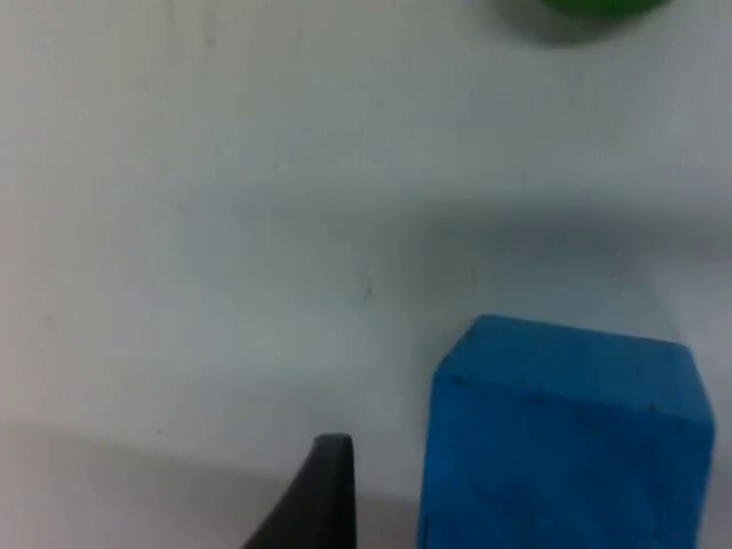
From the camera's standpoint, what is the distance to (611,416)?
0.363ft

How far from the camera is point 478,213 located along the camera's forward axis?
16.6 centimetres

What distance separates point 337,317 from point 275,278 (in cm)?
2.0

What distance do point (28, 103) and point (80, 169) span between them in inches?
1.03

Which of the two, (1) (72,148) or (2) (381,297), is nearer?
(2) (381,297)

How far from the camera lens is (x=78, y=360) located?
216 mm

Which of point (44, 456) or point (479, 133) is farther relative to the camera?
point (44, 456)

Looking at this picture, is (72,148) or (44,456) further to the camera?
(44,456)

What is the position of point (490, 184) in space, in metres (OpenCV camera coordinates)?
(0.028, -0.024, 0.164)

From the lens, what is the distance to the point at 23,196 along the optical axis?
213mm

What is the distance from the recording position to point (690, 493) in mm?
108

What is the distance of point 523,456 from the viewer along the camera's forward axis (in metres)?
0.12

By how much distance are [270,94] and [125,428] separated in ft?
0.36

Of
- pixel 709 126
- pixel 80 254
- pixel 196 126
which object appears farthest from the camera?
pixel 80 254

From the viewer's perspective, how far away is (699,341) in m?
0.15

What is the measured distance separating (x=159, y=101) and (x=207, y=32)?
0.91 inches

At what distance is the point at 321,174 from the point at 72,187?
0.08 meters

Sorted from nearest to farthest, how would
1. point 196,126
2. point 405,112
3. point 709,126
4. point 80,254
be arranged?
point 709,126 < point 405,112 < point 196,126 < point 80,254

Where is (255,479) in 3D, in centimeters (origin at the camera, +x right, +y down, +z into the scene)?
(-3.3, 5.5, 20.0)

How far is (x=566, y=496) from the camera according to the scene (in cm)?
11.5

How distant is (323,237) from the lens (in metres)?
0.18

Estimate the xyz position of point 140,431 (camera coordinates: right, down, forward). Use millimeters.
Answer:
(-69, 43, 212)

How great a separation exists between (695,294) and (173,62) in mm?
142
